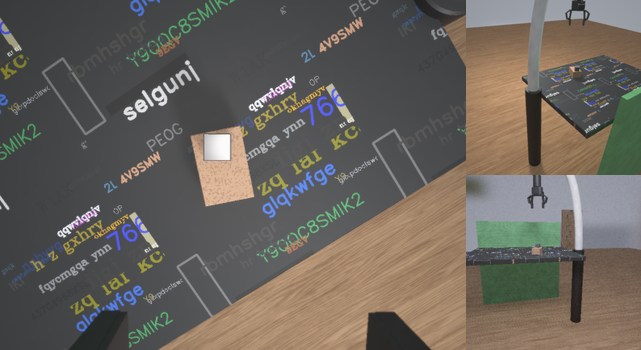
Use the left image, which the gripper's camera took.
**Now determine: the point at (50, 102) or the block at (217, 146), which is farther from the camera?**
the point at (50, 102)

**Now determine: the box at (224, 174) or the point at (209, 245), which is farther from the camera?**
the point at (209, 245)

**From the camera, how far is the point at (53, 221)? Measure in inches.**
about 16.3 inches

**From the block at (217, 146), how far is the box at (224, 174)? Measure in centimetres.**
about 4.2 centimetres

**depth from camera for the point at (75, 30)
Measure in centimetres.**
about 38.6 centimetres

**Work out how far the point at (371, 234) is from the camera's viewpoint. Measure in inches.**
about 40.5 inches

